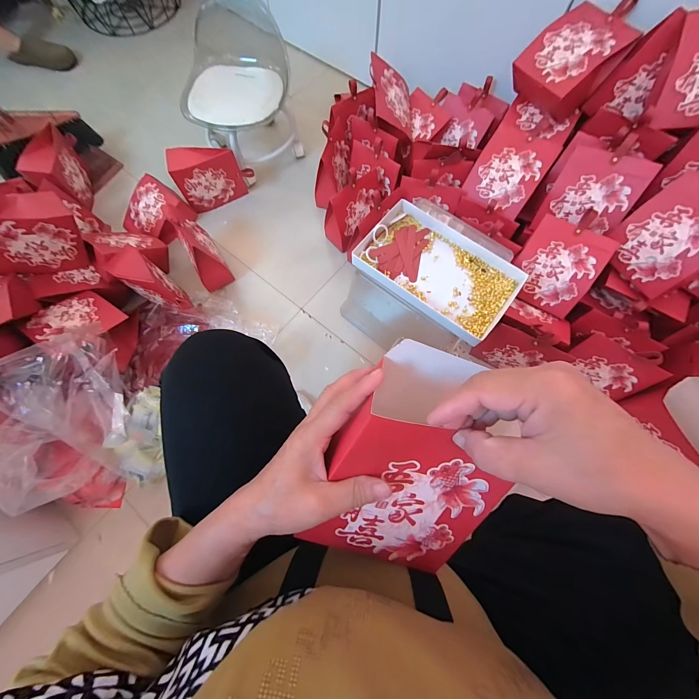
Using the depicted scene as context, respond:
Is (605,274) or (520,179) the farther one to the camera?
(520,179)

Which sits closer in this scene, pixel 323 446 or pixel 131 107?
pixel 323 446

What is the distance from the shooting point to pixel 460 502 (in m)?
0.25

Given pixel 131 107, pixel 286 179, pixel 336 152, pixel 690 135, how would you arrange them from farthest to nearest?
pixel 131 107 → pixel 286 179 → pixel 336 152 → pixel 690 135

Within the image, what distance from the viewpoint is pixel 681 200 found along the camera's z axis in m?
0.53

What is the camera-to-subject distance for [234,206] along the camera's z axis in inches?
35.16

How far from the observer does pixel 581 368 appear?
2.134ft

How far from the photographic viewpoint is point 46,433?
503 mm

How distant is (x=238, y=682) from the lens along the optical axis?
0.530ft

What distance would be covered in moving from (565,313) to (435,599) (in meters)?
0.62

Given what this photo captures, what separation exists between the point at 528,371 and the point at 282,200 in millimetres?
948

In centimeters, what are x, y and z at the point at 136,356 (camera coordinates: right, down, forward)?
(-51.0, 1.6, 70.7)

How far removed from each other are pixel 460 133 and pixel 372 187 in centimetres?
32.4

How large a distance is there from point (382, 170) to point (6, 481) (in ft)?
3.08

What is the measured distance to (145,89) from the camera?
3.482 ft

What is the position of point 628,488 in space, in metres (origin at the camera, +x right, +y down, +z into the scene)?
(0.134, 0.067, 0.143)

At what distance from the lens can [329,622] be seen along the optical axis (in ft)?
0.67

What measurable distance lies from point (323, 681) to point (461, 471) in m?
0.15

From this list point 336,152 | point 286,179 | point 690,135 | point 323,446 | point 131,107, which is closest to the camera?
point 323,446

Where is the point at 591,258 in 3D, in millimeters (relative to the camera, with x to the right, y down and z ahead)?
(490, -185, 599)

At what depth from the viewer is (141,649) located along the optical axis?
214mm

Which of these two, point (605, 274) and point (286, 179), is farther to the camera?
point (286, 179)

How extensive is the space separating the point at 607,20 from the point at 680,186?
1.235ft
